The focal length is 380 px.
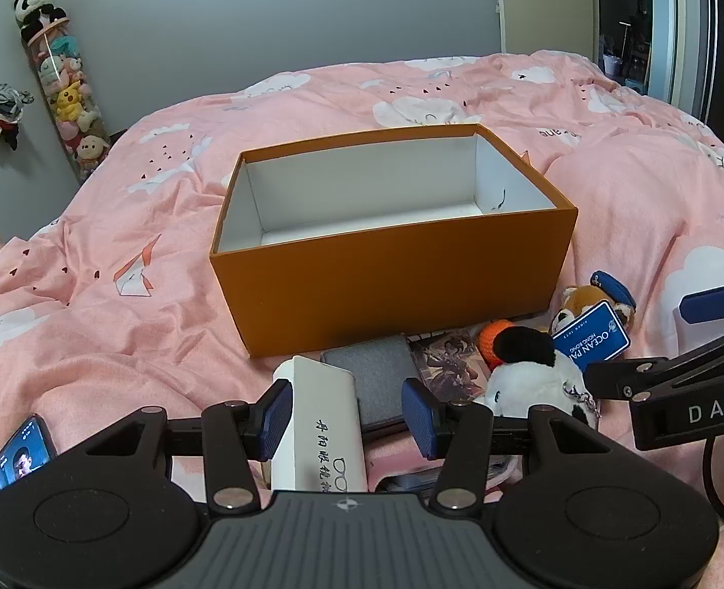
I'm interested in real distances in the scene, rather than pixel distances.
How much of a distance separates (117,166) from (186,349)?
0.747 meters

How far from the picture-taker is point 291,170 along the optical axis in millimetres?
430

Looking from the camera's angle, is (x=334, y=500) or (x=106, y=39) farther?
(x=106, y=39)

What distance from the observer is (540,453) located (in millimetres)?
71

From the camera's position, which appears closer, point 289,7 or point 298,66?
point 289,7

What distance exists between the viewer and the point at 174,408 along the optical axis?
258 mm

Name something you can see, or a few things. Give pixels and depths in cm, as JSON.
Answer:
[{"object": "pink cloud-print bedcover", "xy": [90, 313], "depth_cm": 33.5}]

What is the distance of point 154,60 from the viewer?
153.7 centimetres

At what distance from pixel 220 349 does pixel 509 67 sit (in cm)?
122.8

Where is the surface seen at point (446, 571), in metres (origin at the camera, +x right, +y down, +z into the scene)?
(0.013, 0.040, 0.043)

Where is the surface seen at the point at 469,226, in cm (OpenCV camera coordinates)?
(7.8, -4.9, 26.7)

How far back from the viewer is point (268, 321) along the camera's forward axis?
0.305 m

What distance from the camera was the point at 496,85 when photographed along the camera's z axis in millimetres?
877

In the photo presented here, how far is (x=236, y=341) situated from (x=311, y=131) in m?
0.382

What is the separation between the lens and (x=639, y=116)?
52.9 centimetres

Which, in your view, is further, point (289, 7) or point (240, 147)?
point (289, 7)

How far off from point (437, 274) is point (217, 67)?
6.614 feet

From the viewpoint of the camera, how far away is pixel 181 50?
154.9 cm
